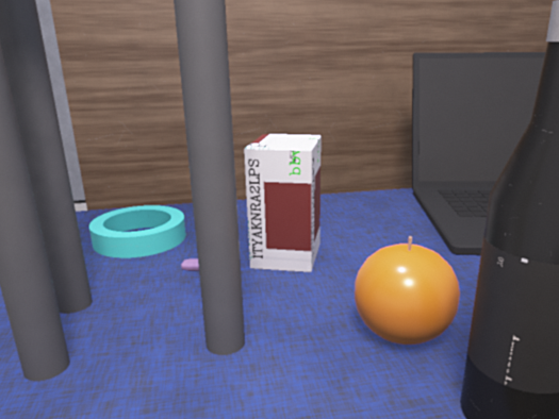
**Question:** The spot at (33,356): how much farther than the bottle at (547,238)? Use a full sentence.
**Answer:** With the bottle at (547,238) set to zero depth, the spot at (33,356) sits at 104 millimeters.

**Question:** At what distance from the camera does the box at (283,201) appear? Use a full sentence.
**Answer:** Seen from the camera, the box at (283,201) lies at a depth of 450 millimeters.

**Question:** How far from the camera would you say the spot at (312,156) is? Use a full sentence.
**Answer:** The camera's distance to the spot at (312,156) comes out to 439 millimeters.

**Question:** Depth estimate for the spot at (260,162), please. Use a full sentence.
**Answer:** From the viewpoint of this photo, the spot at (260,162) is 442 millimeters away.

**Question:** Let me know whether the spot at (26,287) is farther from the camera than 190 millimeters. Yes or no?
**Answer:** Yes.

